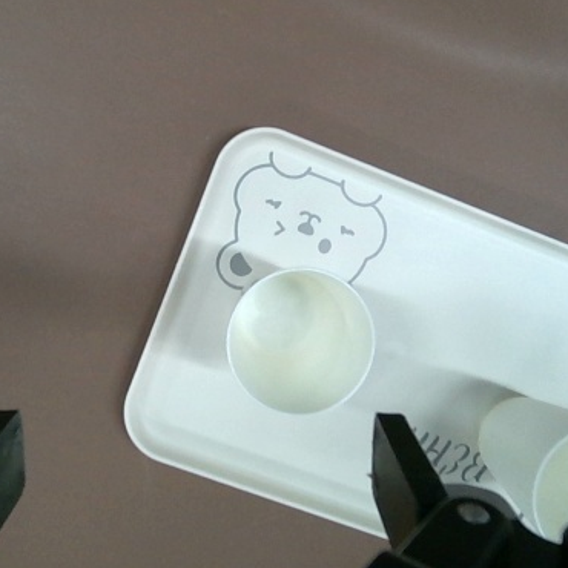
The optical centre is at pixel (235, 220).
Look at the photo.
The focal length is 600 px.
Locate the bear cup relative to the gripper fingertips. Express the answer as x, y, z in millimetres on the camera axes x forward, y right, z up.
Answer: (221, 52, -15)
